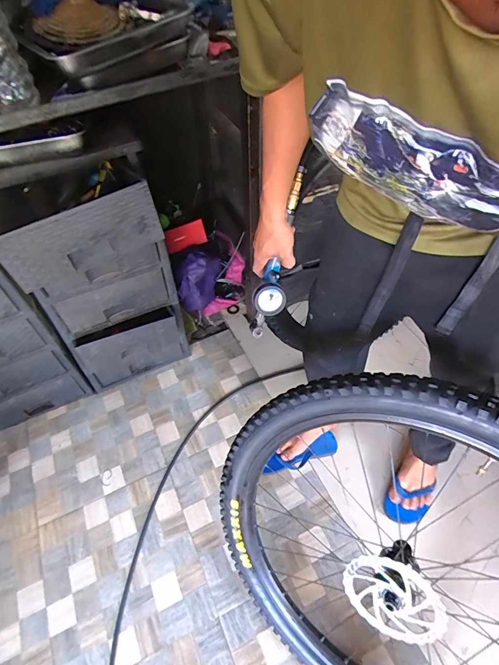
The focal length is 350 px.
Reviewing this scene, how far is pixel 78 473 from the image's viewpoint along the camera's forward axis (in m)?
1.055

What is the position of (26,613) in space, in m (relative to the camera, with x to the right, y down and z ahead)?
(-0.571, 0.718, 0.850)

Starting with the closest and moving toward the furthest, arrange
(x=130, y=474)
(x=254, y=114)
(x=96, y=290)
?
1. (x=254, y=114)
2. (x=96, y=290)
3. (x=130, y=474)

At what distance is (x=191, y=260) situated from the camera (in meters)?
1.144

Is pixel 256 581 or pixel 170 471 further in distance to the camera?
pixel 170 471

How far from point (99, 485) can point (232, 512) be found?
495 mm

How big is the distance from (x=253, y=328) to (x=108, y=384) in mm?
725

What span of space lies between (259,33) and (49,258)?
0.525m

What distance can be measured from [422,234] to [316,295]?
0.249 metres

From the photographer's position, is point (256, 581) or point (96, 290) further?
point (96, 290)

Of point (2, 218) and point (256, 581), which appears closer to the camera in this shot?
point (2, 218)

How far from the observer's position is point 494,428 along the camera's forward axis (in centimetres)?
49.6

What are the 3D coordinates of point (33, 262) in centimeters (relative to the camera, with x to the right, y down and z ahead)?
(-41.1, -13.2, 64.0)

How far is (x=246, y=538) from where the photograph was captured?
78.9cm

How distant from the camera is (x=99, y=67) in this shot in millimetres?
607

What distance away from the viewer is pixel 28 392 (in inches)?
42.55

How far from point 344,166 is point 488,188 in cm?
15.7

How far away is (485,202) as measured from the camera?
30.4 cm

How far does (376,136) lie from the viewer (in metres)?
0.307

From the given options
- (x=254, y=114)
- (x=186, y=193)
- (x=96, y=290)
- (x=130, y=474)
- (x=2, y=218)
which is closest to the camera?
(x=2, y=218)

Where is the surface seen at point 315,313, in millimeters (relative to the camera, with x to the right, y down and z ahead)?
(139, -40, 782)

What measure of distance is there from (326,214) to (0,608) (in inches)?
54.05

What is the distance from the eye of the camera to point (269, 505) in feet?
3.297
